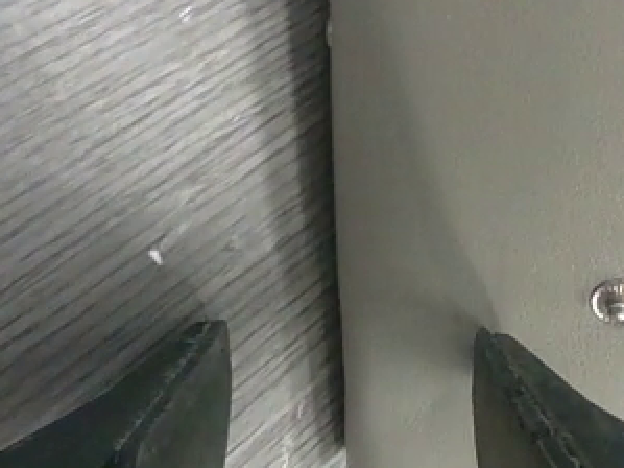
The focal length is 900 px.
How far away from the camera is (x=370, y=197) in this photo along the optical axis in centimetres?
15.1

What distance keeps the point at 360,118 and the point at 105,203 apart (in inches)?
1.68

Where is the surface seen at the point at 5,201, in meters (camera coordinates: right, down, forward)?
(-0.040, -0.004, 0.122)

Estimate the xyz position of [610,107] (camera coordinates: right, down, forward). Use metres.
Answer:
(0.045, -0.019, 0.132)

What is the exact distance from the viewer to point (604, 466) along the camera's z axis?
0.085 metres

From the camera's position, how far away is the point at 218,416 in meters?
0.135

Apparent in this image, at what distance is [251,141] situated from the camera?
147 mm

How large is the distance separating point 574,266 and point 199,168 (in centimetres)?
6.2

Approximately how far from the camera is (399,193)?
5.86 inches

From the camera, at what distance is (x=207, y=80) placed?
13.8 centimetres

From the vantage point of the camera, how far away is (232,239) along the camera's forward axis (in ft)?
0.495

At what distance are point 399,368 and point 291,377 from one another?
21 mm

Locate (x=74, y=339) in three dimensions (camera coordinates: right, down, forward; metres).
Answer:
(-0.035, 0.016, 0.135)

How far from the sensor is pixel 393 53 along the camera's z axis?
0.139 meters

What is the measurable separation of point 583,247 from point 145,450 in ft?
0.267

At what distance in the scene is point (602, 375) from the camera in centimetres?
15.2

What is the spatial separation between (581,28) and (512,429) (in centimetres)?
6.0
